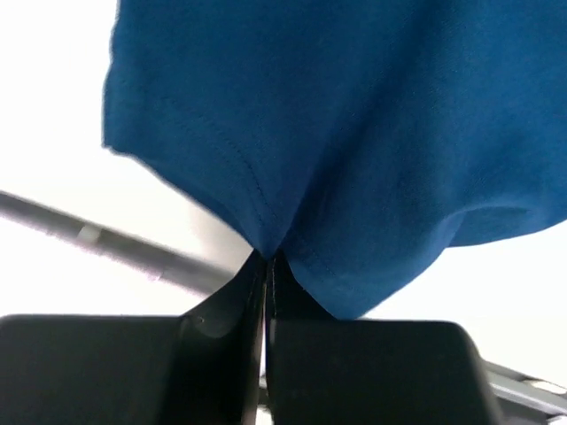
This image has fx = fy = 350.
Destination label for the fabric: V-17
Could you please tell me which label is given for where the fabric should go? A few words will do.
V-17
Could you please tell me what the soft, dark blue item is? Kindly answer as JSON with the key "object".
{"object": "piece of cloth"}
In this picture, how far from the camera is the surface at (x=477, y=204) in mm?
122 millimeters
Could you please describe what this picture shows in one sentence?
A black gripper is pinching a piece of dark blue fabric above a white surface, with blurry dark bars in the background.
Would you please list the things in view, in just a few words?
Blue fabric, black gripper fingers, dark bars, white surface
Find the depth of the spot at (x=354, y=116). Answer in mm.
110 millimeters
